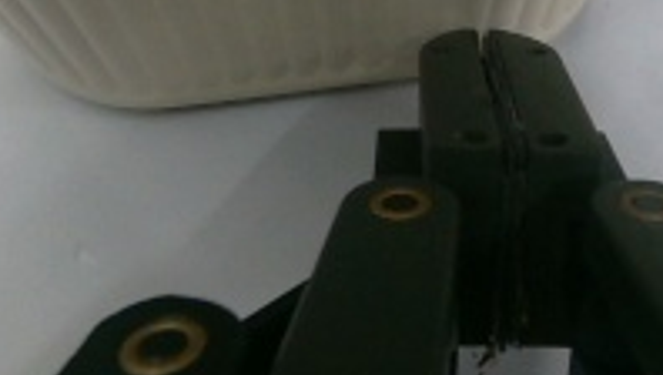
**Question:** What distance is the spot at pixel <256, 159> from the camera at, in cm? Reply in plain English.
**Answer:** The spot at pixel <256, 159> sits about 11.4cm away.

**Question:** How far does the camera sit from the spot at pixel <607, 165>, in cm? Reply in plain English.
**Answer:** 7.9cm, roughly.

**Question:** How far is the spot at pixel <483, 35> from where the picture was taken, in cm? Reply in plain English.
**Answer:** It's roughly 9.7cm from the lens.

**Question:** Estimate, in the real 3D scene, the distance from the spot at pixel <155, 82> to the spot at pixel <252, 282>. (Unit: cm) Reply in plain English.
**Answer:** Roughly 3.2cm.

**Question:** For the spot at pixel <654, 118> and the spot at pixel <316, 336>, whose distance to the camera is larger? Reply in plain English.
**Answer:** Probably the spot at pixel <654, 118>.

**Question:** need distance the spot at pixel <483, 35> to the spot at pixel <654, 118>
(Unit: cm) Reply in plain English.
**Answer:** 3.5cm

**Question:** Would you say the spot at pixel <155, 82> lies more than 6cm from where the camera is?
**Answer:** Yes

